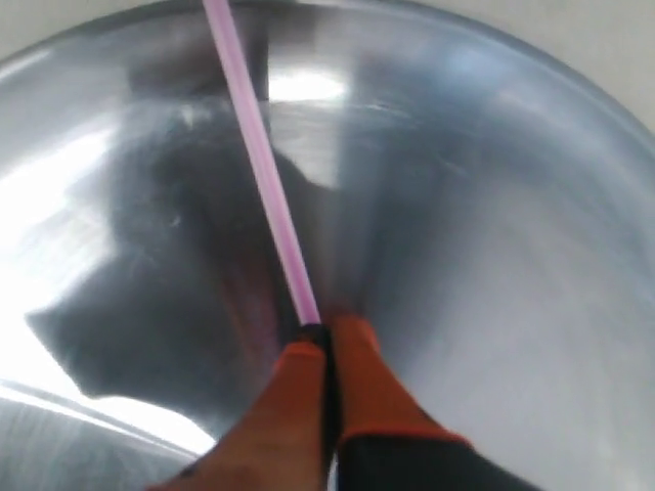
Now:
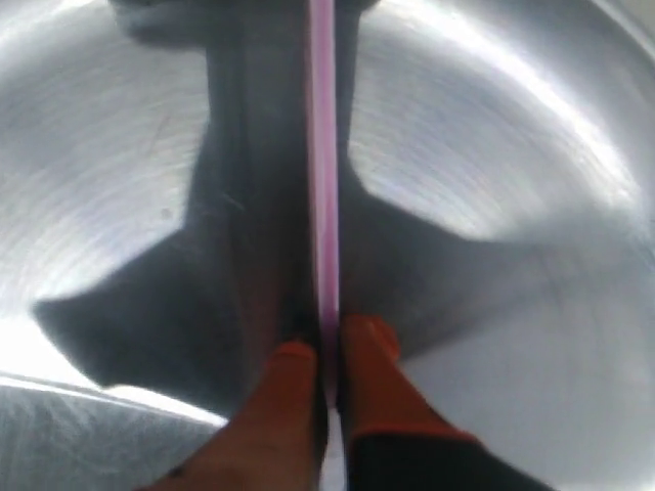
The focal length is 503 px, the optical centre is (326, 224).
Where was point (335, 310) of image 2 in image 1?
moved
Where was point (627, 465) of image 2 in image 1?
out of view
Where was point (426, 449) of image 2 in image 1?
on the gripper
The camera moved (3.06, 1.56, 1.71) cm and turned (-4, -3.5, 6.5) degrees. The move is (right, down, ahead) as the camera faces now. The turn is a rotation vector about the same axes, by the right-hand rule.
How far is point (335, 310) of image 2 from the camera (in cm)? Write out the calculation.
In image 1: it moved, so can't triangulate
Estimated depth ≈ 10.8 cm
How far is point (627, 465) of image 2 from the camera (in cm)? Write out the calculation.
In image 1: out of view, so can't triangulate
Estimated depth ≈ 11.3 cm
